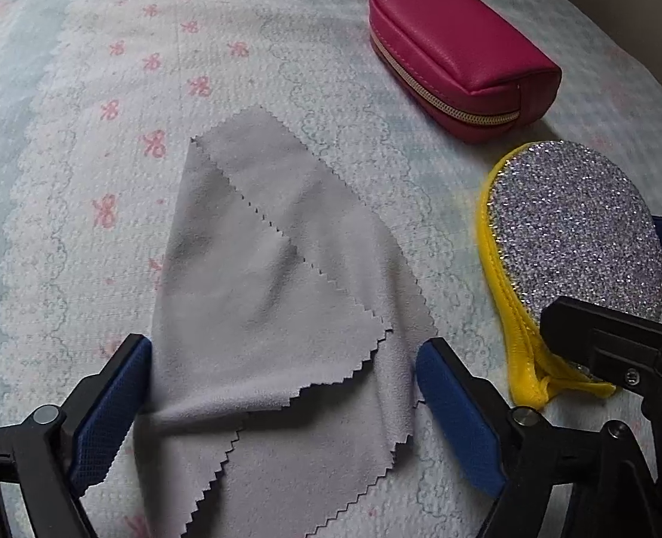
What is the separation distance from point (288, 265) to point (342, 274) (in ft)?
0.061

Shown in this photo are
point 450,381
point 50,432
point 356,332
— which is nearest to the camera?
point 50,432

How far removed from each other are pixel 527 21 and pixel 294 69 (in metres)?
0.229

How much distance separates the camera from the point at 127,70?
0.507 ft

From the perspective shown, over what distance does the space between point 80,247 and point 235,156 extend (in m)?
0.072

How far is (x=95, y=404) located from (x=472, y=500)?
0.115 metres

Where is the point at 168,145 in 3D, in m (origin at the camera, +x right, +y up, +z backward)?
(-0.067, 0.052, -0.138)

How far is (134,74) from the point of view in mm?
154

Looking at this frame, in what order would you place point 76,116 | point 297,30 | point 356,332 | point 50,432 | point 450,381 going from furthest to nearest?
point 297,30 > point 76,116 > point 356,332 > point 450,381 > point 50,432

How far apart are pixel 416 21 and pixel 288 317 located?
0.476 ft

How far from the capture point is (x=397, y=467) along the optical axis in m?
0.101

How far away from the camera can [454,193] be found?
14.3 centimetres

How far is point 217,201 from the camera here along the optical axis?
130 millimetres

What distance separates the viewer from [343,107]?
6.14 inches

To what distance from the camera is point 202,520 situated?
0.287ft

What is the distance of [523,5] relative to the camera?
0.247 m

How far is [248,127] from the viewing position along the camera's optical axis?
145 mm

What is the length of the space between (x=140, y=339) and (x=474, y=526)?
0.125 metres

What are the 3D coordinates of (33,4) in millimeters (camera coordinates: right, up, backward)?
(-278, 252, -193)

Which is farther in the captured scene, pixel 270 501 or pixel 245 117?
pixel 245 117

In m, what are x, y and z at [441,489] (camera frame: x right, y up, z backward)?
(0.037, -0.070, -0.099)

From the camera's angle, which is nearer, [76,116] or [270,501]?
[270,501]

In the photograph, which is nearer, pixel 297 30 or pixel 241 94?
pixel 241 94
